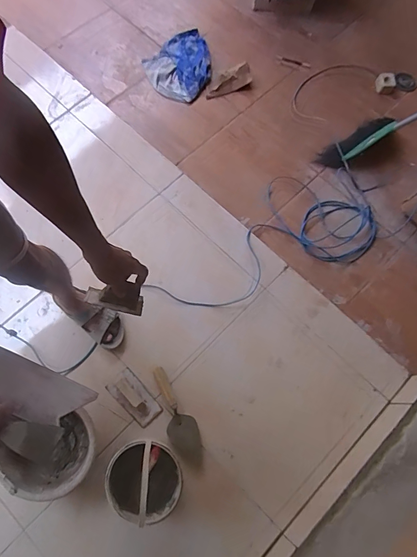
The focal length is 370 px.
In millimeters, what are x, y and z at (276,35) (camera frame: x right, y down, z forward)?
(269, -997, 1652)

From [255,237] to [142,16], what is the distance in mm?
1120

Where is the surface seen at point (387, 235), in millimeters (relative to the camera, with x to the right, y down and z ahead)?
(597, -137, 1351)

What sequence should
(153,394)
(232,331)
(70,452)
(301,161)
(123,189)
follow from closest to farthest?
(70,452)
(153,394)
(232,331)
(123,189)
(301,161)

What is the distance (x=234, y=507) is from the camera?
38.46 inches

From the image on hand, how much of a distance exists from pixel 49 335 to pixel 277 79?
1308 millimetres

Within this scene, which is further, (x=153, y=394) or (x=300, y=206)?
(x=300, y=206)

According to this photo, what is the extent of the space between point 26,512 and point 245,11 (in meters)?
2.023

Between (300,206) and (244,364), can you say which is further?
(300,206)

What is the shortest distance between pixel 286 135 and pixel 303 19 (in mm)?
536

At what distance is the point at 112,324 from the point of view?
1.080 m

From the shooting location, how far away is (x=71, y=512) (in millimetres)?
931

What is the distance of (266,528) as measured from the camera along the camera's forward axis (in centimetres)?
95.2

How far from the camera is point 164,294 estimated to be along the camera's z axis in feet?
3.771

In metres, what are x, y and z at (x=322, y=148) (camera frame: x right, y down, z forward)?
(0.405, -0.468, 1.451)

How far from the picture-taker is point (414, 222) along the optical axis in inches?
53.13

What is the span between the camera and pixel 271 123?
147.9cm

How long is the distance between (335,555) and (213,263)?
81.3 cm

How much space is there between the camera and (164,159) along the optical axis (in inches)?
52.71

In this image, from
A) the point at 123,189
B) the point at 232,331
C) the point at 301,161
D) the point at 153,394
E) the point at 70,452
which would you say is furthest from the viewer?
the point at 301,161

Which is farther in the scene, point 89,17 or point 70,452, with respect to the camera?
point 89,17

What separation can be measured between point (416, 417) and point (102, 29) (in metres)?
1.757
